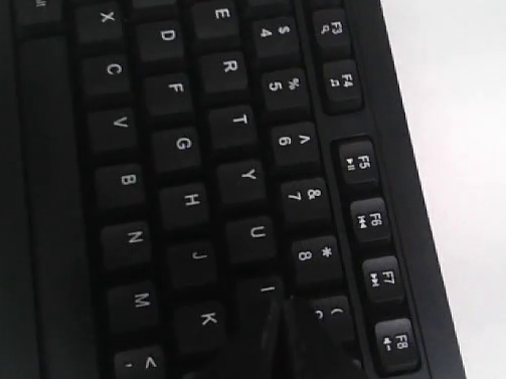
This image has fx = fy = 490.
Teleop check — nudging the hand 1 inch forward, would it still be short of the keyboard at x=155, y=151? Yes
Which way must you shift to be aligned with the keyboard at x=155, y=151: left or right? Left
